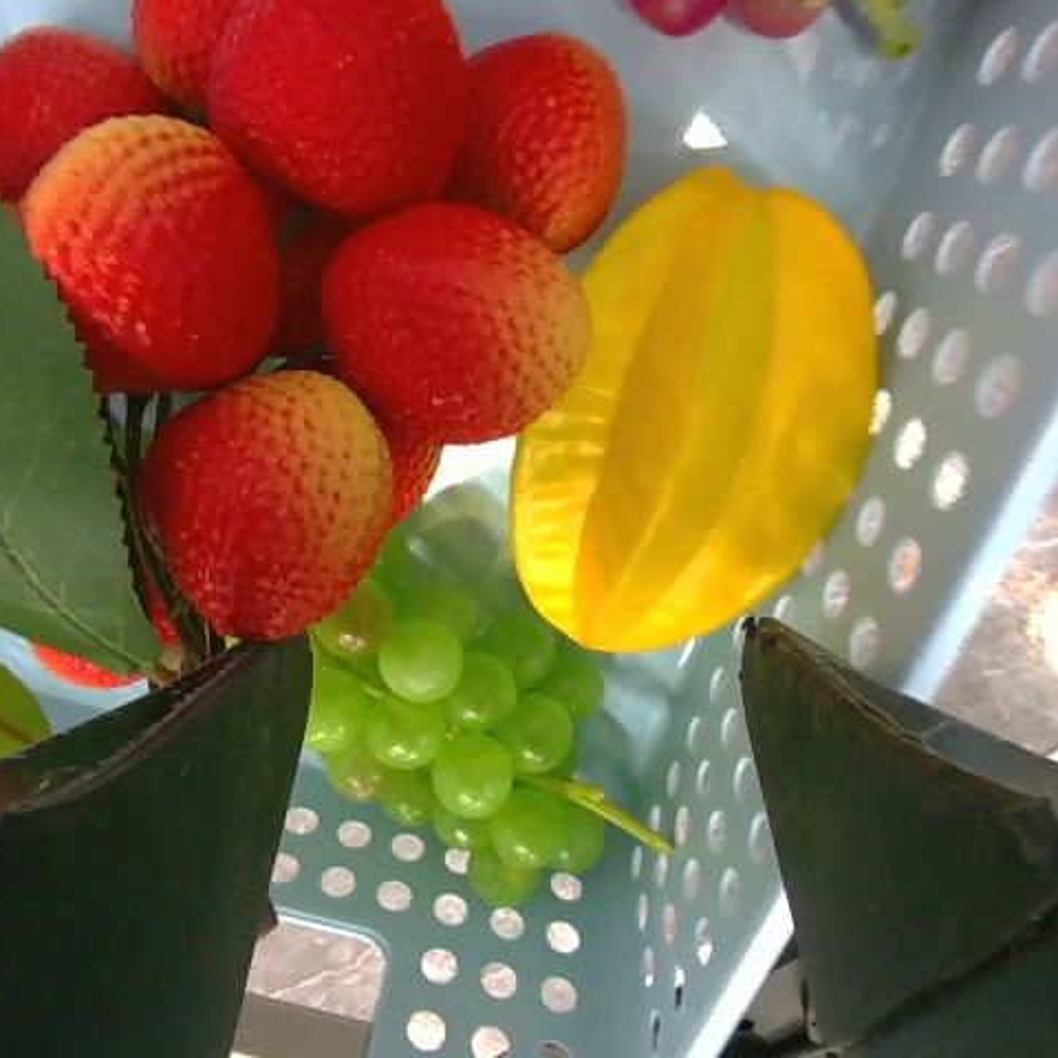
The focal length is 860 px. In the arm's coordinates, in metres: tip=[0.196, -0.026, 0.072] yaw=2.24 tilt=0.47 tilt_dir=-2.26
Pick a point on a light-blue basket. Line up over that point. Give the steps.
Light-blue basket: at (1026, 175)
Going straight down, the gripper lands at: (535, 568)
Gap right in the image ≈ 0.073 m
Gap up in the image ≈ 0.073 m
Image right, in the arm's axes = (cos(yaw), sin(yaw)) = (cos(2.24), sin(2.24)) = (-0.620, 0.784)
Image up, in the arm's axes = (-sin(yaw), cos(yaw)) = (-0.784, -0.620)
Move = gap right * image right + gap up * image up = 0.073 * (-0.620, 0.784) + 0.073 * (-0.784, -0.620) = (-0.102, 0.012) m
Target = tip + move = (0.196, -0.026) + (-0.102, 0.012) = (0.094, -0.014) m
Distance to move = sqrt((-0.102)^2 + 0.012^2) = 0.103 m
Lined up already (within 0.02 m)? 0.103 >= 0.02, so no
